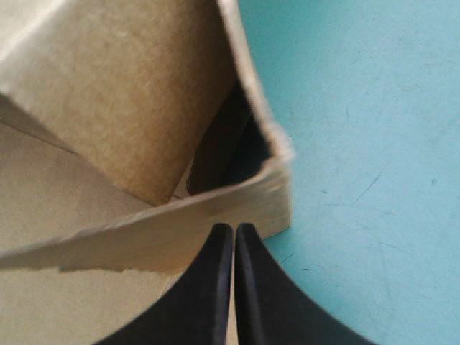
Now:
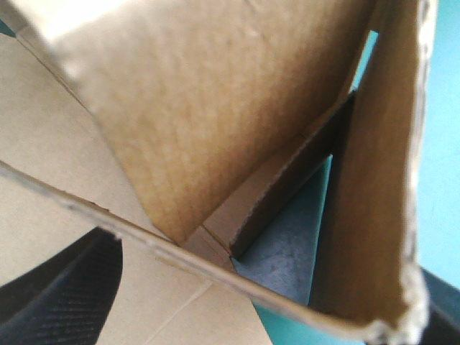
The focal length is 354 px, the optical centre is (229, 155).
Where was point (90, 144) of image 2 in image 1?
[54, 165]
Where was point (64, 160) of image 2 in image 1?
[37, 188]
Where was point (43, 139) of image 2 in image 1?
[12, 177]
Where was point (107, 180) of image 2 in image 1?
[80, 190]
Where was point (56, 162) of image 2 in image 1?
[30, 191]
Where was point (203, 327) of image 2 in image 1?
hidden
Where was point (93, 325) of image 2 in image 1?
on the gripper
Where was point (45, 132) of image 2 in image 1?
[11, 170]
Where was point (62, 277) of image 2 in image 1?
on the gripper
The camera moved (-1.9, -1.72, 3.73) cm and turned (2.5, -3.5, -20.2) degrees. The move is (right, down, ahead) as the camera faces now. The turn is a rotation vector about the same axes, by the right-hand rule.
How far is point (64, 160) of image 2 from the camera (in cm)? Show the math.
In image 1: (37, 188)
Lens distortion: small
Corrected for the turn = (37, 188) rotated by (-2.5, 3.5, 20.2) degrees = (61, 139)
Parallax in y = 139 - 160 = -21 px
Pixels from centre = 139 - 155 = -16 px
Depth = (focal length * move down - pixels from centre * move ahead) / parallax = (354 * (-1.72) - (-16) * 3.73) / (-21) = (-608.88 - (-59.68)) / (-21) = -549.2 / (-21) = 26.2 cm
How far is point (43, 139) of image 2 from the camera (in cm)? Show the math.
In image 1: (12, 177)
Lens distortion: small
Corrected for the turn = (12, 177) rotated by (-2.5, 3.5, 20.2) degrees = (43, 121)
Parallax in y = 121 - 139 = -18 px
Pixels from centre = 121 - 155 = -34 px
Depth = (focal length * move down - pixels from centre * move ahead) / parallax = (354 * (-1.72) - (-34) * 3.73) / (-18) = (-608.88 - (-126.82)) / (-18) = -482.06 / (-18) = 26.8 cm
